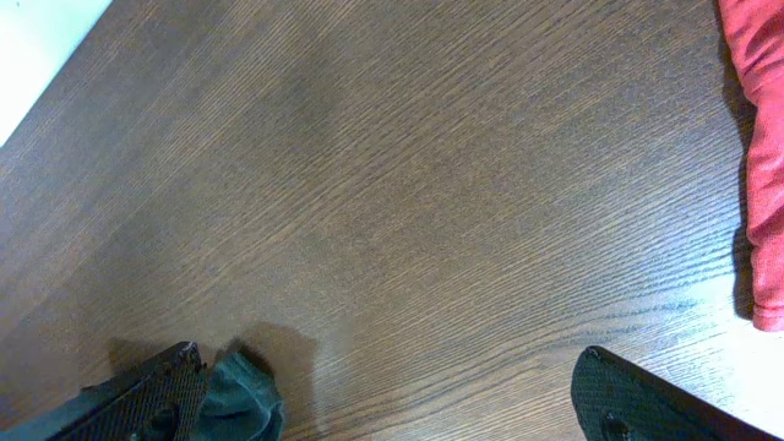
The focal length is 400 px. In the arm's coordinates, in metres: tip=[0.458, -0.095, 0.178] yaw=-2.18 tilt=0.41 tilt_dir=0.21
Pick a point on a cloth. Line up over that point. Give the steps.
Cloth: at (757, 41)
Where the gripper would land: (472, 231)
Offset right in the picture ~ 0.138 m
Offset up in the picture ~ 0.108 m
Picture right, in the arm's axes = (cos(yaw), sin(yaw)) = (cos(-2.18), sin(-2.18)) = (-0.572, -0.820)
Picture up, in the arm's axes = (-sin(yaw), cos(yaw)) = (0.820, -0.572)
Move = offset right * picture right + offset up * picture up = 0.138 * (-0.572, -0.820) + 0.108 * (0.820, -0.572) = (0.010, -0.175) m
Target = tip + move = (0.458, -0.095) + (0.010, -0.175) = (0.468, -0.270) m
Distance to move = sqrt(0.010**2 + (-0.175)**2) = 0.175 m
Lined up already (within 0.02 m)? 0.175 >= 0.02, so no
